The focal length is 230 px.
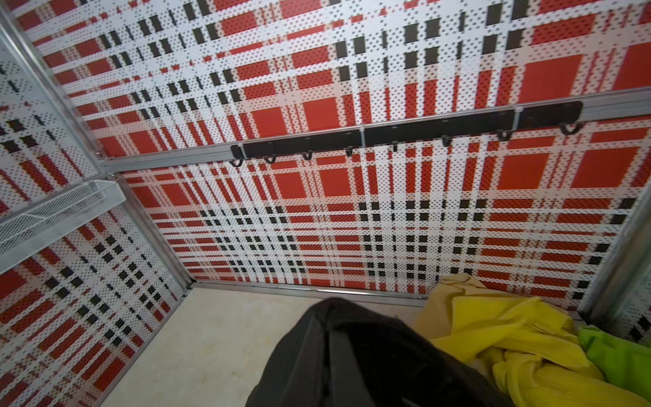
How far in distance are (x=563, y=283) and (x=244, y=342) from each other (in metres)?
0.792

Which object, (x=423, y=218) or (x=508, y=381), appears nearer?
(x=508, y=381)

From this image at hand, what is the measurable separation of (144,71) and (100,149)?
0.970ft

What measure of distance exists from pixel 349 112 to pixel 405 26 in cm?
14.7

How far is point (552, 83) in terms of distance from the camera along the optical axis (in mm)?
343

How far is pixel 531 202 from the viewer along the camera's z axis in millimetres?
449

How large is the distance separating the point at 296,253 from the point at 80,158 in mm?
602

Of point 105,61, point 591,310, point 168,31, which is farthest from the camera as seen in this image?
point 591,310

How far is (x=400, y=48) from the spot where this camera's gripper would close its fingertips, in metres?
0.398

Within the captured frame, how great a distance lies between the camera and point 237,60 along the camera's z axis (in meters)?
0.422

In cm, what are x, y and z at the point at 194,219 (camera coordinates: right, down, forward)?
(-41.8, 6.1, 70.5)

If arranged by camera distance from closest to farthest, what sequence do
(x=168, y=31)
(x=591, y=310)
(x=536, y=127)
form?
1. (x=536, y=127)
2. (x=168, y=31)
3. (x=591, y=310)

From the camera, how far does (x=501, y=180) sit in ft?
1.447

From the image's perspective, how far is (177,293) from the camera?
2.786ft

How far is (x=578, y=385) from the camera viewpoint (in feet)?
1.084

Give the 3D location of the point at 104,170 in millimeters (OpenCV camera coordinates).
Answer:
(-615, -71, 621)

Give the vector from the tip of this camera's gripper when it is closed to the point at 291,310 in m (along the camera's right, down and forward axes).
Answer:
(-0.110, 0.257, 0.573)

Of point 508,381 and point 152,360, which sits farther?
point 152,360

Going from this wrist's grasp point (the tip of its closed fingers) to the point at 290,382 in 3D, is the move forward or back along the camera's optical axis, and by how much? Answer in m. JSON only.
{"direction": "back", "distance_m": 0.031}

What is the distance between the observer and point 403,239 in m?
0.584

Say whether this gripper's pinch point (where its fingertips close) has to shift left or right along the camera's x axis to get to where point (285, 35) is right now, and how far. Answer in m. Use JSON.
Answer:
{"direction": "left", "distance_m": 0.073}

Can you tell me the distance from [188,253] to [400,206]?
0.738m

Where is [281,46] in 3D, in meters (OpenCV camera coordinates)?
(-0.083, -0.247, 0.395)

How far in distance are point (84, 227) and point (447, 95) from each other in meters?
0.905

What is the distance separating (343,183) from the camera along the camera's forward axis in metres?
0.527

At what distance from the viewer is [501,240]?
1.685 feet

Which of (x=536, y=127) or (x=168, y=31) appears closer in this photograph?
(x=536, y=127)
